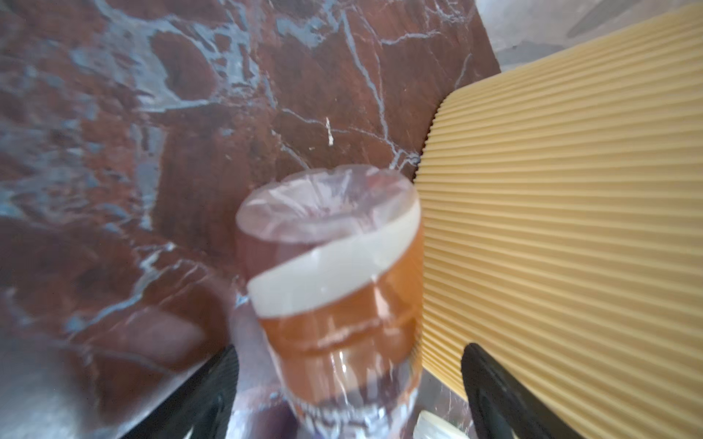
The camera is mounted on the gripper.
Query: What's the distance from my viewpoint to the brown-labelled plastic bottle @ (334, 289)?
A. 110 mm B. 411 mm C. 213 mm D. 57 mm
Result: D.
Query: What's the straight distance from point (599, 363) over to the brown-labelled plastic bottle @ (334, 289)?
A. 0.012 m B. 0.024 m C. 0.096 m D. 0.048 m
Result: C.
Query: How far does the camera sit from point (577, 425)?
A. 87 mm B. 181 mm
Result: A.
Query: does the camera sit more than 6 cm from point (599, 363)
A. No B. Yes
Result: B.
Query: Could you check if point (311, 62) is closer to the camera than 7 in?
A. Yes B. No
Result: A.
